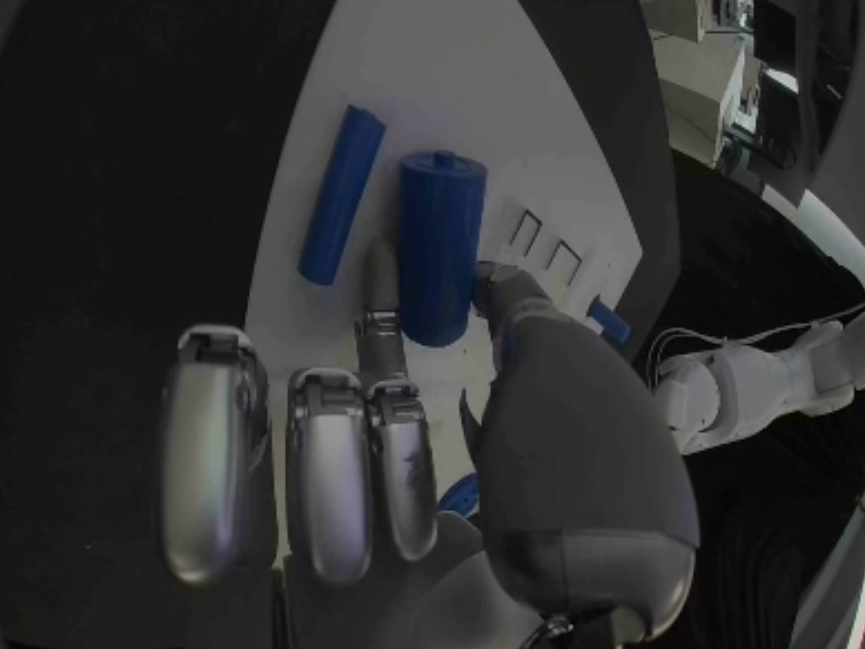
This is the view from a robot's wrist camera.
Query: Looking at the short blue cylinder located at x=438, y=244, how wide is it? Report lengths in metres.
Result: 0.030 metres
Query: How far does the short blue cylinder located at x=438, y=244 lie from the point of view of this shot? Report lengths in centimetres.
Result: 10.7 centimetres
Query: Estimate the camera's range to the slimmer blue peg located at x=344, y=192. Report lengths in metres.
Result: 0.091 metres
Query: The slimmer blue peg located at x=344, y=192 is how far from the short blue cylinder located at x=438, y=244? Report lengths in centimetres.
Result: 3.7 centimetres
